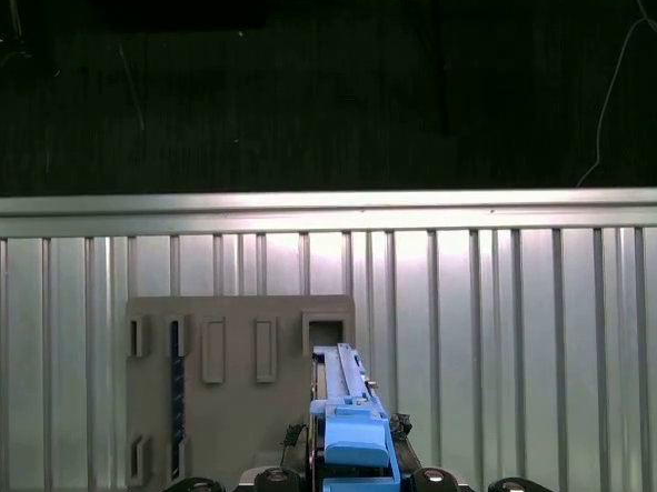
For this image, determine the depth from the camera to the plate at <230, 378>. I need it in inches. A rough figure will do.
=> about 15 inches
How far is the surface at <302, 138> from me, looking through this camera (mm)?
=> about 1219 millimeters
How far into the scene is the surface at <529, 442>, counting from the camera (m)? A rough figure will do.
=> about 0.41 meters
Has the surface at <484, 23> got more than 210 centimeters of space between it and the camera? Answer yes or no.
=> no
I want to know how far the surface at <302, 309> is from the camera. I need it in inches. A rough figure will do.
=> about 15 inches
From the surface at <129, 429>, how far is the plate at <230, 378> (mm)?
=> about 103 millimeters
